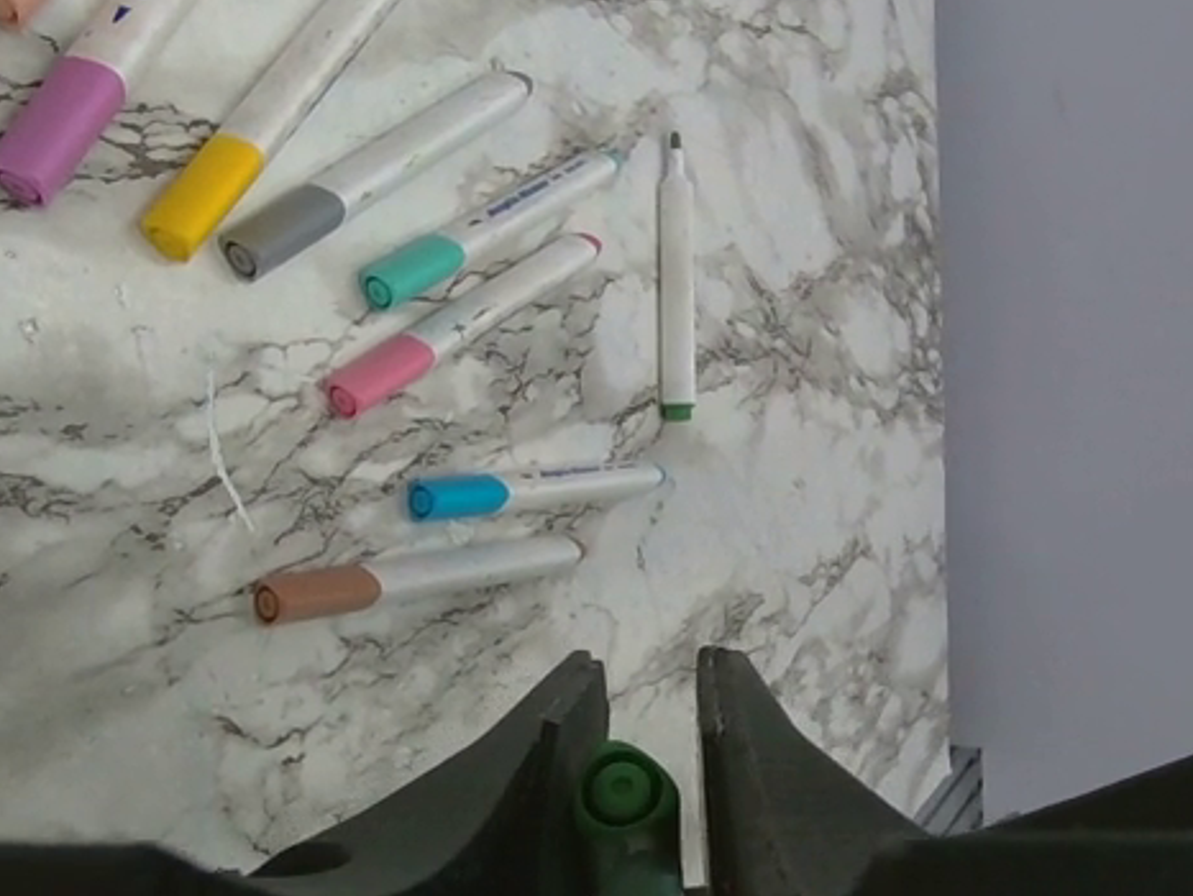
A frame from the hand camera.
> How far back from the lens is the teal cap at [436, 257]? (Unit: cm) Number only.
28.0
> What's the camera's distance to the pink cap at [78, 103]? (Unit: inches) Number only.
7.7
